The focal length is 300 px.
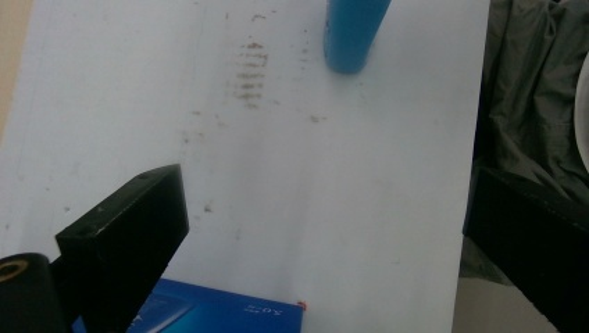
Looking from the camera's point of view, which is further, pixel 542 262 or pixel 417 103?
pixel 417 103

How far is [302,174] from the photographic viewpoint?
31.0 centimetres

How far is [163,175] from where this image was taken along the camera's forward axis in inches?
3.21

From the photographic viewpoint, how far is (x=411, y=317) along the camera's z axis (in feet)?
0.955

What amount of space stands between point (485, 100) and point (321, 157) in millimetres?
300

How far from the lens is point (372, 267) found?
29.7 centimetres

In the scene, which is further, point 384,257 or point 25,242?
point 25,242

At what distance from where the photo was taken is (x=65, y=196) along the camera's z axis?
323 millimetres

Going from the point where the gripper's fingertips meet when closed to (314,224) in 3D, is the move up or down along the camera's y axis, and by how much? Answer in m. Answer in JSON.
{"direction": "down", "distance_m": 0.050}

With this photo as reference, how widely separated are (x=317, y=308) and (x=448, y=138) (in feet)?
0.708

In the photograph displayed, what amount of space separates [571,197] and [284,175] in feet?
1.221

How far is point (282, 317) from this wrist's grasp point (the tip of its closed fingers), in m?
0.196

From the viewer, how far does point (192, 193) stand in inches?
12.39

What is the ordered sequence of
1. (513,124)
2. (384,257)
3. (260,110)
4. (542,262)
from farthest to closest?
(513,124)
(260,110)
(384,257)
(542,262)

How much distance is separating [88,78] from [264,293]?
0.303 meters

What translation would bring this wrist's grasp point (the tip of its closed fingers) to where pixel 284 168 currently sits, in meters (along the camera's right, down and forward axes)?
(-0.021, -0.006, 0.198)

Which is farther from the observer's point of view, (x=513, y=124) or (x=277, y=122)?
(x=513, y=124)

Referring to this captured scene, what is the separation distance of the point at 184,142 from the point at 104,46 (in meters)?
0.146

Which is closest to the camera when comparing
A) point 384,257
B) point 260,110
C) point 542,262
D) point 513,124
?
point 542,262

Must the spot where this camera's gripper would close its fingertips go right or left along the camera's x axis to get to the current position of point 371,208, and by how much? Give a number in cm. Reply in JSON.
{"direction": "right", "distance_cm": 6.7}

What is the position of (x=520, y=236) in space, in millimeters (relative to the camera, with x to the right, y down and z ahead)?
(55, 17, 72)

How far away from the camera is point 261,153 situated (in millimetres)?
314

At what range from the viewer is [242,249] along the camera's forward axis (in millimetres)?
306

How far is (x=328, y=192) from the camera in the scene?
30.7 centimetres

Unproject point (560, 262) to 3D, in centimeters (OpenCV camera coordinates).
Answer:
(5.6, 2.0, 6.3)

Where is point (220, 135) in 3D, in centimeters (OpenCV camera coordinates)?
(-7.9, -3.3, 31.9)

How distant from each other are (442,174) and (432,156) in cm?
2.0
